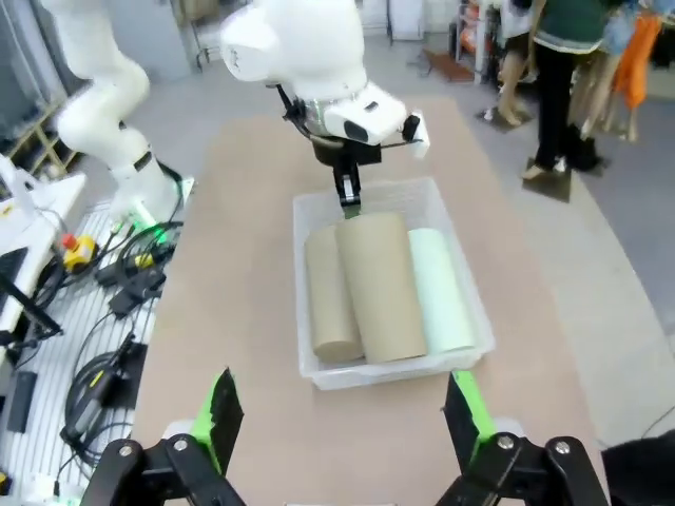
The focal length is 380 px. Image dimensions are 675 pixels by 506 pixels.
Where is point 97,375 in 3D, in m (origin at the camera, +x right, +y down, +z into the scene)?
(-0.456, 0.202, 0.599)

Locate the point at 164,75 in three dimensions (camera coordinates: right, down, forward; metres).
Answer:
(-1.856, -2.034, 3.380)

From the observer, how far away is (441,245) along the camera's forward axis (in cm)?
46.2

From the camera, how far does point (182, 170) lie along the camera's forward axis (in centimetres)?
229.6

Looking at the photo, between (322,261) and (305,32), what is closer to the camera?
(305,32)

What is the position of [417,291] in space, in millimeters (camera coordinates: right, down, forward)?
(89, 27, 437)

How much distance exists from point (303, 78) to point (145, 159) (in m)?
0.572

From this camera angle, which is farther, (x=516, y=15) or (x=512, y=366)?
(x=516, y=15)

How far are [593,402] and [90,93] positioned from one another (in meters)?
1.730

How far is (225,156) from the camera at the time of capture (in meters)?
0.797

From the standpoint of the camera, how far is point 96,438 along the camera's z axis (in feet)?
1.855

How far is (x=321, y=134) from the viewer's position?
422 mm

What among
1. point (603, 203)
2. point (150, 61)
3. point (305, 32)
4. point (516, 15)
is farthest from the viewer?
point (150, 61)

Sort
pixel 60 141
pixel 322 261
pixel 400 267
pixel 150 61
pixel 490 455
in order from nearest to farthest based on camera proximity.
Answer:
pixel 490 455 < pixel 400 267 < pixel 322 261 < pixel 60 141 < pixel 150 61

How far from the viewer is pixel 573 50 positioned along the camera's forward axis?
4.072 feet

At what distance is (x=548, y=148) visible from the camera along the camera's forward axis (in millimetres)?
1768

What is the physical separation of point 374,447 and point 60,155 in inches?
141.99

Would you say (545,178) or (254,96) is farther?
(254,96)

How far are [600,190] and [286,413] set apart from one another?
6.955 feet

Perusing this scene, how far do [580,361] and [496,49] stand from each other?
2.264m

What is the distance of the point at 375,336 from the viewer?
1.273 feet

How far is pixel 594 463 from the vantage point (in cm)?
33.6

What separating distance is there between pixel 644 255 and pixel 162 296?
2.019m
